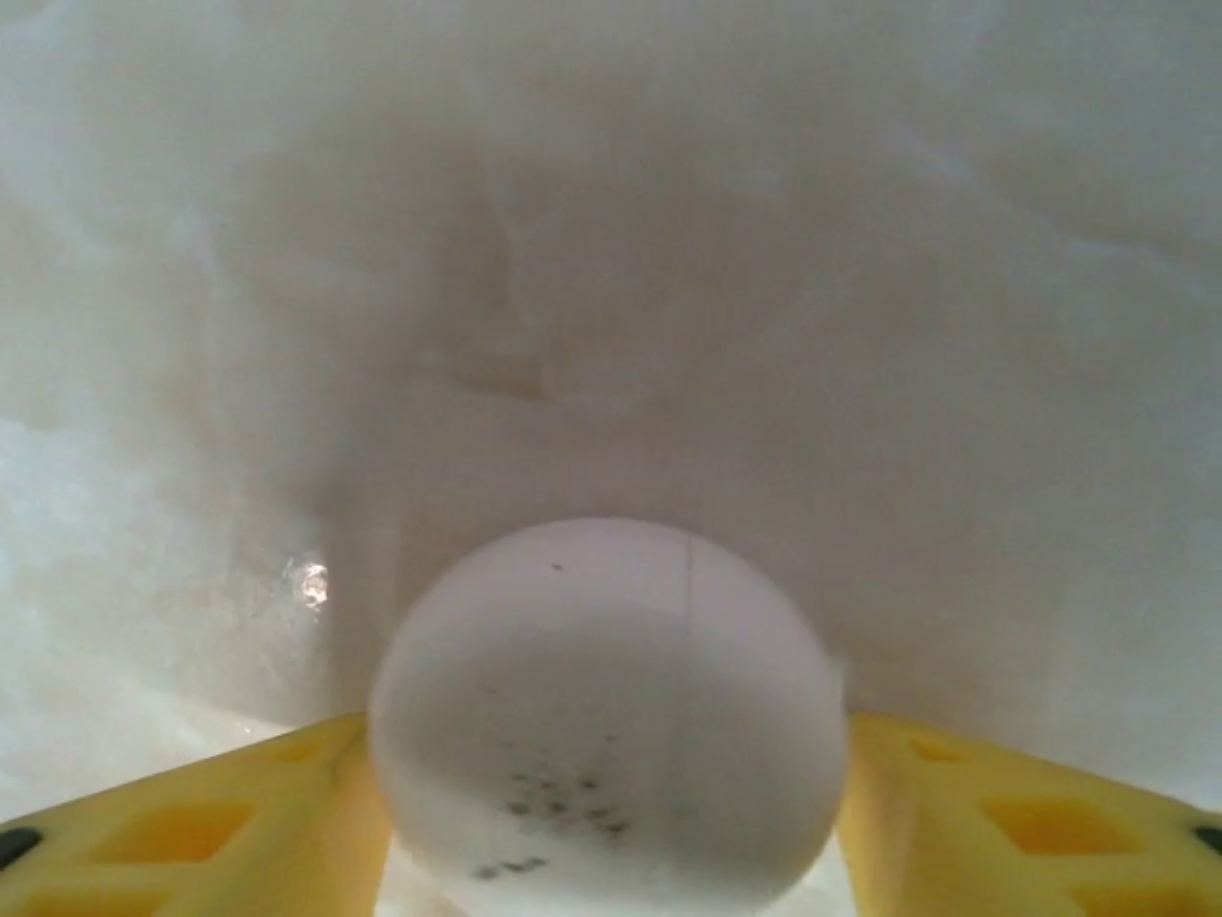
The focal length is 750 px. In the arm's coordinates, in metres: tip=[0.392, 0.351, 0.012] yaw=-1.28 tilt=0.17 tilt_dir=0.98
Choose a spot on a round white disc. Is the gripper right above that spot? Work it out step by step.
Round white disc: pixel (608, 707)
Going straight down, the gripper lands at: (616, 750)
Error right in the image ~ 0.001 m
Error up in the image ~ 0.020 m
Image right, in the arm's axes = (cos(yaw), sin(yaw)) = (cos(-1.28), sin(-1.28)) = (0.287, -0.958)
Image up, in the arm's axes = (-sin(yaw), cos(yaw)) = (0.958, 0.287)
Move = error right * image right + error up * image up = 0.001 * (0.287, -0.958) + 0.020 * (0.958, 0.287) = (0.019, 0.005) m
New position = tip + move = (0.392, 0.351) + (0.019, 0.005) = (0.411, 0.356) m
Distance to move = sqrt(0.019**2 + 0.005**2) = 0.01965 m
Lined up (within 0.02 m)? 0.01965 < 0.02, so yes
